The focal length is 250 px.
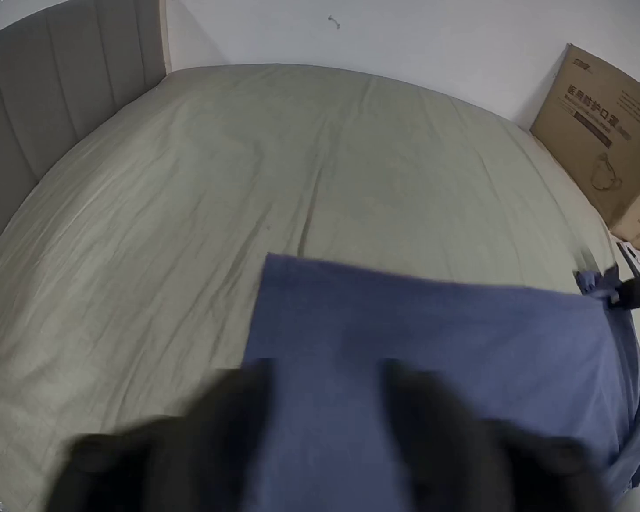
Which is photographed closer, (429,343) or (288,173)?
(429,343)

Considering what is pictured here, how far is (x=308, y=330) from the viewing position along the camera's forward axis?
186 millimetres

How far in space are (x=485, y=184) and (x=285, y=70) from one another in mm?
630

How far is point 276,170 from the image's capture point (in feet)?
0.969

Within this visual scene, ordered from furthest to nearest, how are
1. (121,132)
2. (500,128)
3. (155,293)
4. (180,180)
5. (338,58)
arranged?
1. (338,58)
2. (500,128)
3. (121,132)
4. (180,180)
5. (155,293)

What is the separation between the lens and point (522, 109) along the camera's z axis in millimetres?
697

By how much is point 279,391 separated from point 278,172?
0.793 feet

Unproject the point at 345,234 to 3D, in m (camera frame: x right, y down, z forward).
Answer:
(0.026, -0.021, 0.246)

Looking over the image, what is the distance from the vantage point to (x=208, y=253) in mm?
217

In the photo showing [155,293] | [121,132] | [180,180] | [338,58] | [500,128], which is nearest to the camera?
[155,293]

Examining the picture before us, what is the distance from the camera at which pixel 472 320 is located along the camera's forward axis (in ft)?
0.668

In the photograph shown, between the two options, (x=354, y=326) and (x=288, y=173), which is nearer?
(x=354, y=326)

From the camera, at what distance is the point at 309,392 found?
15.8cm

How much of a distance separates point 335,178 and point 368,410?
0.252 metres

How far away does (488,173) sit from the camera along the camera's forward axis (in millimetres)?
377

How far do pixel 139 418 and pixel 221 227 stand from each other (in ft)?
0.617

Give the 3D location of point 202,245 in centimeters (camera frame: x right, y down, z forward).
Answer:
(-11.2, -1.0, 22.1)

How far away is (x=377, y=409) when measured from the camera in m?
0.155

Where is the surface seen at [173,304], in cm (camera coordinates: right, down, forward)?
(-12.2, 4.1, 18.4)

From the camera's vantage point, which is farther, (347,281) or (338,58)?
(338,58)

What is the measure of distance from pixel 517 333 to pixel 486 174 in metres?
0.301

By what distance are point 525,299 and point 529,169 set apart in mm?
443

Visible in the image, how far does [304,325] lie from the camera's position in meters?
0.188
